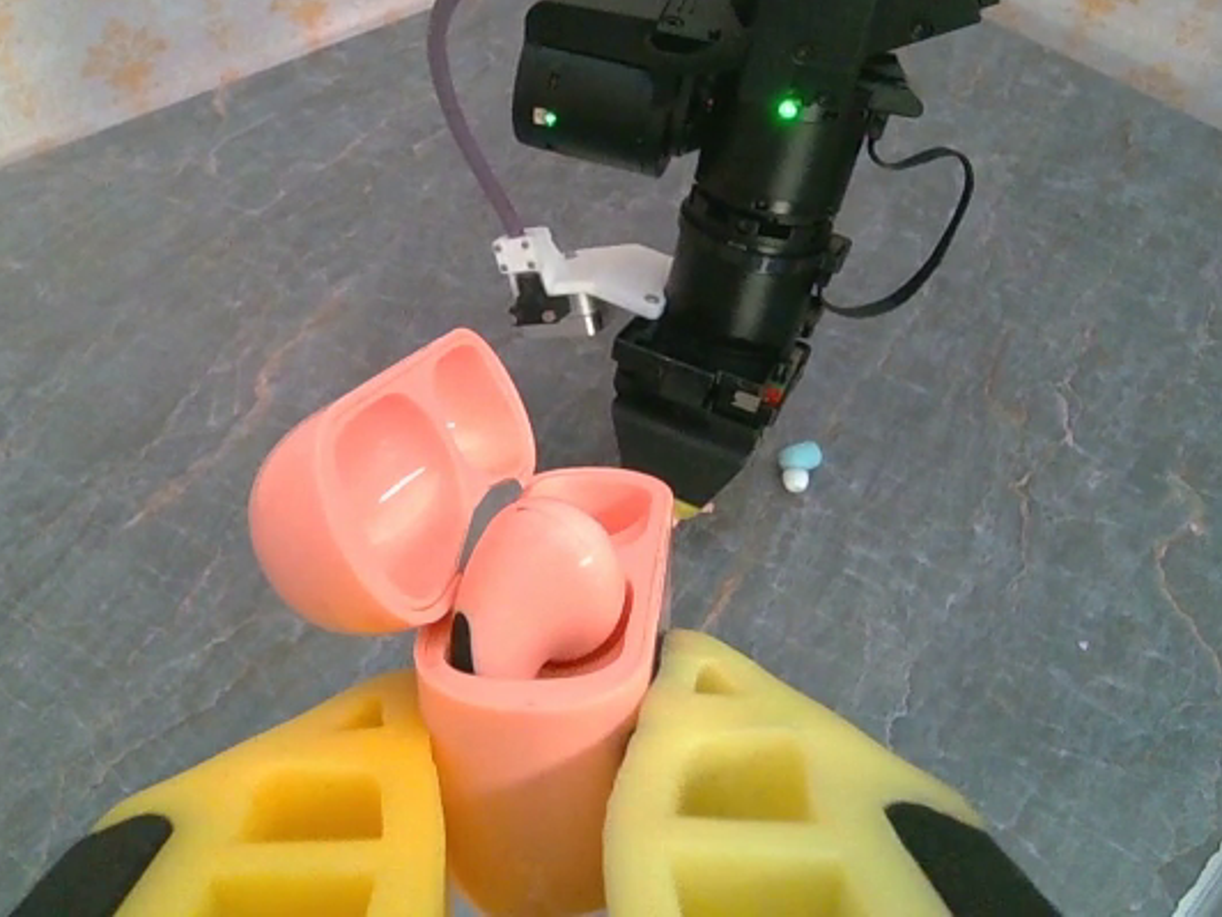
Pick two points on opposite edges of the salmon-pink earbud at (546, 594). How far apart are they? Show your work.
True size ≈ 1.4 cm
Edges: (462, 573), (620, 613)
Apparent size = √((620 - 462)² + (613 - 573)²) = 163 px
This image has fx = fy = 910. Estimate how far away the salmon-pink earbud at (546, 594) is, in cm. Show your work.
Depth = focal length × true size / apparent size = 910 × 1.4 / 163 = 7.8 cm
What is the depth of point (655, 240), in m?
0.559
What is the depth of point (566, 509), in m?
0.081
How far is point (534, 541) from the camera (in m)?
0.078
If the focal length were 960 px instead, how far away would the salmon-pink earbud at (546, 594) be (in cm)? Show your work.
Depth = focal length × true size / apparent size = 960 × 1.4 / 163 = 8.2 cm
